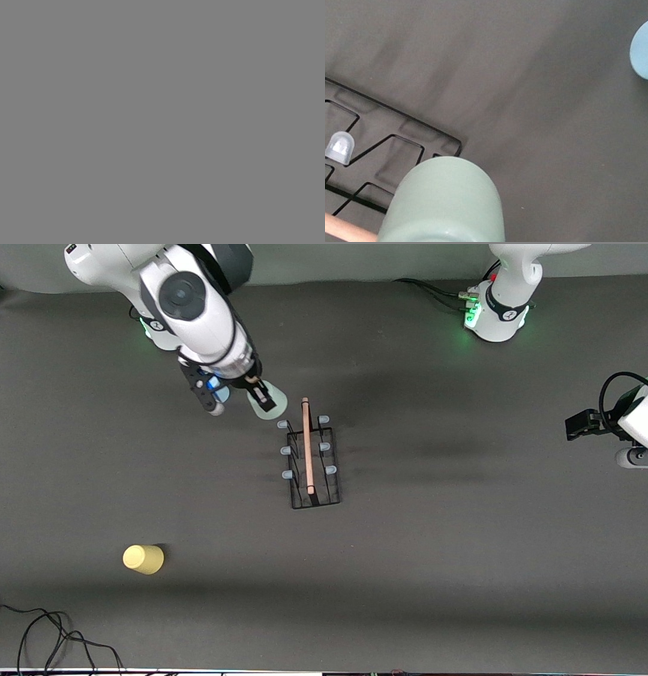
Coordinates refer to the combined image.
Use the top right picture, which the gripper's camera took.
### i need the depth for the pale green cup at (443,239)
The camera is 11.9 cm from the pale green cup at (443,239).

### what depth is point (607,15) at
It's about 42.3 cm away.

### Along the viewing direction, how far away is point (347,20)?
37.9 cm or so.

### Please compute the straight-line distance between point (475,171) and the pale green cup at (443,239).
The distance is about 8.6 cm.

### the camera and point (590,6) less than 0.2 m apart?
nope

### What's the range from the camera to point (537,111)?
Estimated at 43.6 cm.

